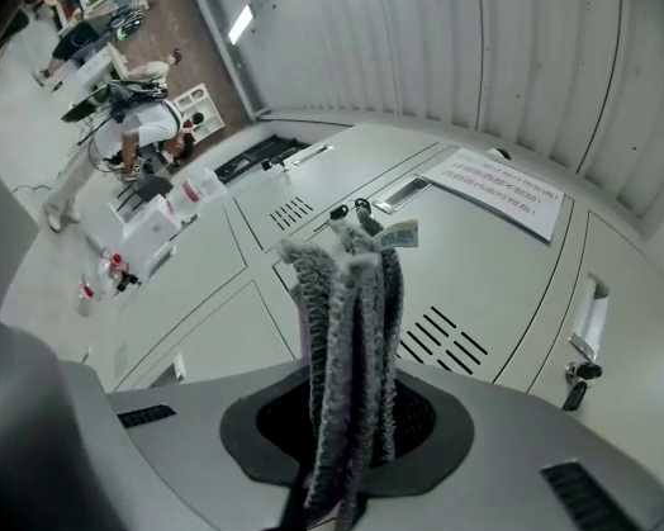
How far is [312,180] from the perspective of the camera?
1.190 feet

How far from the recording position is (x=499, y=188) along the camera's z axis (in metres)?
0.218

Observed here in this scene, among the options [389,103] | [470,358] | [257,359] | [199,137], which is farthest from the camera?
[199,137]

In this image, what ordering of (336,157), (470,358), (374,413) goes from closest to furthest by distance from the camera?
1. (374,413)
2. (470,358)
3. (336,157)

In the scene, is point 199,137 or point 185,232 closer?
point 185,232

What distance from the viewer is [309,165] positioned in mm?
413

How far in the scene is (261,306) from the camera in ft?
0.735

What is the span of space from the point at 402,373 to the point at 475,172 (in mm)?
341

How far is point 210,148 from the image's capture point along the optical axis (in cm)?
356.1

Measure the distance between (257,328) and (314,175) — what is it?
1.014 feet

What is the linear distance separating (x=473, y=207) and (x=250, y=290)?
32.1 centimetres

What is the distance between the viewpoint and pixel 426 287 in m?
0.178

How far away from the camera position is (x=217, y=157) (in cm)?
319.4

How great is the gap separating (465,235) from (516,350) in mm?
138

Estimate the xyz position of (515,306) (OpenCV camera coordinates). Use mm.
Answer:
(174, 40, 135)

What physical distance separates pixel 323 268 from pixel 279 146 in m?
3.765

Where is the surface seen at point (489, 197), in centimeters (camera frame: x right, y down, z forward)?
(22.5, -9.9, 21.4)

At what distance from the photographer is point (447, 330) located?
0.149 metres

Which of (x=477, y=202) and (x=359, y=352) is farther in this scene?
(x=477, y=202)

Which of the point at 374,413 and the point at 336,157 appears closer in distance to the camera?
the point at 374,413

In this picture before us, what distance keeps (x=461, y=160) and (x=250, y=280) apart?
1.350 ft

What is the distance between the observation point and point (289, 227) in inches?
11.57

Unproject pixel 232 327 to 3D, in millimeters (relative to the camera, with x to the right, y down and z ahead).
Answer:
(-122, 76, 218)
